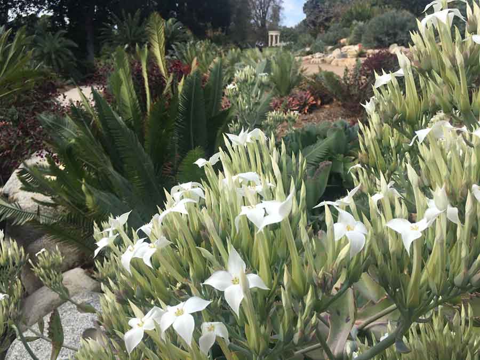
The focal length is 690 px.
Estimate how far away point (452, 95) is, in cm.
195.2
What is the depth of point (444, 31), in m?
1.925
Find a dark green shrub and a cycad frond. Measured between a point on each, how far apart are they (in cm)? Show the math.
Dark green shrub: at (325, 156), depth ~ 336.9 cm
Cycad frond: at (191, 115), depth ~ 352.1 cm
Offset in the image plane ~ 69.9 cm
Depth offset = 352.1 - 336.9 = 15.2 cm
Distance = sqrt(offset in the image plane**2 + depth offset**2) = sqrt(69.9**2 + 15.2**2) = 71.5 cm
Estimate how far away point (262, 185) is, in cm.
171.7
